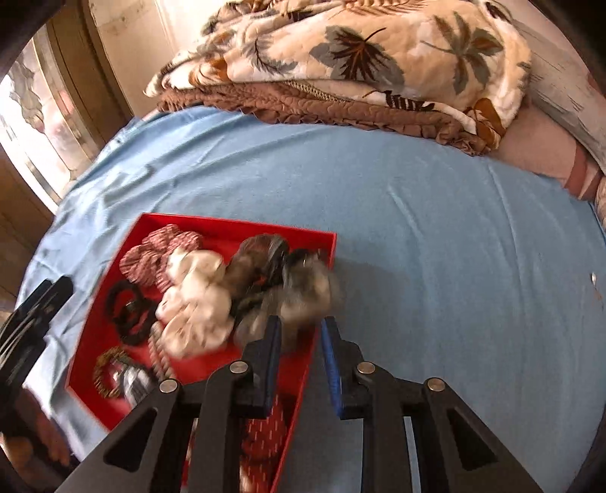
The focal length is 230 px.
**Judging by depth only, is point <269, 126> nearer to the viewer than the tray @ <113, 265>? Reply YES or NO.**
NO

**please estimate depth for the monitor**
no monitor in view

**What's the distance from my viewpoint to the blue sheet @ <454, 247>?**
0.211 m

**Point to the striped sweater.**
not visible

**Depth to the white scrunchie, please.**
0.149 m

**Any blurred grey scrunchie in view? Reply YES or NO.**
YES

